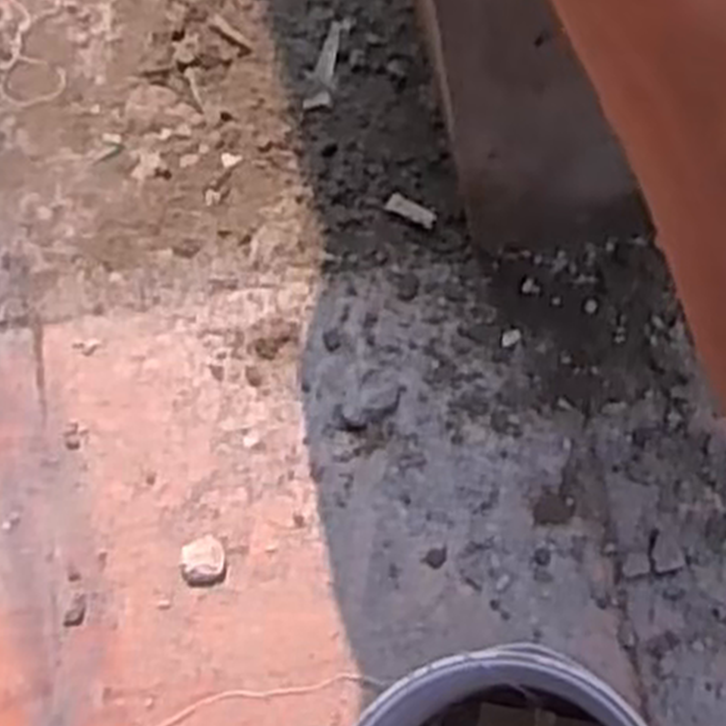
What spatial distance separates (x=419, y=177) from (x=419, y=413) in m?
0.19

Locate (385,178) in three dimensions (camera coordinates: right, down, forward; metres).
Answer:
(0.020, -0.141, 0.909)

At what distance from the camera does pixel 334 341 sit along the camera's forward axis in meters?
0.88

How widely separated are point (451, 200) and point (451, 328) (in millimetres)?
99

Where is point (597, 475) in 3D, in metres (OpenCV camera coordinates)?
(0.169, 0.081, 0.809)

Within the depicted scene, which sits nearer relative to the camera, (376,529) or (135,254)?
(376,529)

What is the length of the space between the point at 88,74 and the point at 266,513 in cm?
38.0

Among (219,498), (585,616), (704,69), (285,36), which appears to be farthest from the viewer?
(285,36)

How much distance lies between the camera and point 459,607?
2.587ft

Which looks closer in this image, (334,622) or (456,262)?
(334,622)

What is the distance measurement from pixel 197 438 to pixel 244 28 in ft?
1.12

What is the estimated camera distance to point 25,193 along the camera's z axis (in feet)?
3.10

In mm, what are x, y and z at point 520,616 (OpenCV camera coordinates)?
(110, 177, 779)

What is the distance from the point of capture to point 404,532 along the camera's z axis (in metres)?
0.81

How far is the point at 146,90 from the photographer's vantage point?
37.61 inches

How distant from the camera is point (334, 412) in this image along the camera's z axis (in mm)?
858

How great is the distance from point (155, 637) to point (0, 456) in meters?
0.19

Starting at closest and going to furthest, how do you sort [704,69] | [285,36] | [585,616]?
[704,69], [585,616], [285,36]

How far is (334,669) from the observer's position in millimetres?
786

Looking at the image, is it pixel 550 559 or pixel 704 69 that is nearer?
pixel 704 69

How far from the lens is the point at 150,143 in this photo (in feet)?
3.10

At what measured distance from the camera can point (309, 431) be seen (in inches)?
33.73

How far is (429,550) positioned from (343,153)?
0.32m
